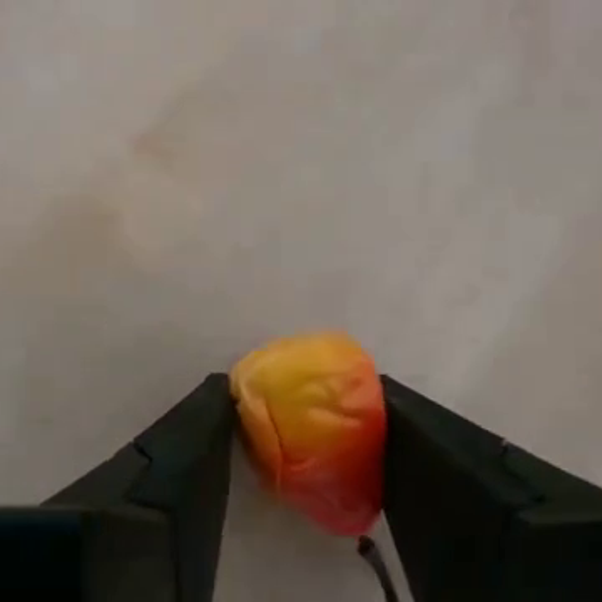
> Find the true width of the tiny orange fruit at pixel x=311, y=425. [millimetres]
Approximately 24 mm.
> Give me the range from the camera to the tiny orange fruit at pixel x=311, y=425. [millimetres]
The camera is 88 mm from the tiny orange fruit at pixel x=311, y=425.
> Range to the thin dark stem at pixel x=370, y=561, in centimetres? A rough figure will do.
I'd say 11 cm.
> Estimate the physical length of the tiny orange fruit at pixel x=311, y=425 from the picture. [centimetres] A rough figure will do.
I'd put the tiny orange fruit at pixel x=311, y=425 at 4 cm.
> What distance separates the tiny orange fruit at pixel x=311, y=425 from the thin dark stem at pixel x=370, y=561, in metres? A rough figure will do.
Somewhere around 0.04 m.
